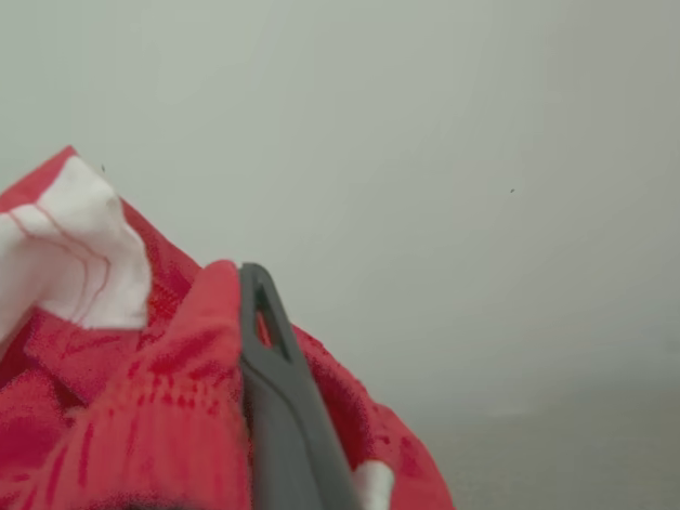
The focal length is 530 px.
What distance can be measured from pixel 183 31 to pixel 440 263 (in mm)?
439

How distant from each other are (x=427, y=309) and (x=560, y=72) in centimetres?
34.9

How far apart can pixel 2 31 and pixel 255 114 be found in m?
0.292

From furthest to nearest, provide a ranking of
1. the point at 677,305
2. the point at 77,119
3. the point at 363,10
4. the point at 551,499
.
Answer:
the point at 677,305, the point at 363,10, the point at 77,119, the point at 551,499

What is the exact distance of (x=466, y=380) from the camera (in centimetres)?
80.4

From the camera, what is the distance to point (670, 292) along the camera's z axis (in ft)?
2.860

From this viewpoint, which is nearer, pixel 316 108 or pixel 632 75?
pixel 316 108

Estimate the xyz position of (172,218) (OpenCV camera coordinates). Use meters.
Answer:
(-0.202, -0.045, 0.617)

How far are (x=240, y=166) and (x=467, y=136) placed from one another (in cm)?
29.3

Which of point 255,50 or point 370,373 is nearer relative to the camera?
point 255,50

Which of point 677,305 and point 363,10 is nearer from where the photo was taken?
point 363,10

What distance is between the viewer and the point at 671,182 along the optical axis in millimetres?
821

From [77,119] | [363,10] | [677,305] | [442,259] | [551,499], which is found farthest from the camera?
[677,305]

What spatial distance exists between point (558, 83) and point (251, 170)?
1.350 feet

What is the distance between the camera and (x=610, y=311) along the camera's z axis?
84.6 centimetres

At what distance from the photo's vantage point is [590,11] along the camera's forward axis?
71.6 cm

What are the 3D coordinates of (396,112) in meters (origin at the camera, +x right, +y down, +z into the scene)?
(0.068, -0.178, 0.672)

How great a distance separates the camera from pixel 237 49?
1.952ft

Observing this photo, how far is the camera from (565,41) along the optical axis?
717 millimetres

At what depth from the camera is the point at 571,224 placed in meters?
0.789

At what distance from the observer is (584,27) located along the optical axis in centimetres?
71.9

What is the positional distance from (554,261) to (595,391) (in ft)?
0.763

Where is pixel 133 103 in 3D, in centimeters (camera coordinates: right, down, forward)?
(-23.5, -17.5, 57.2)
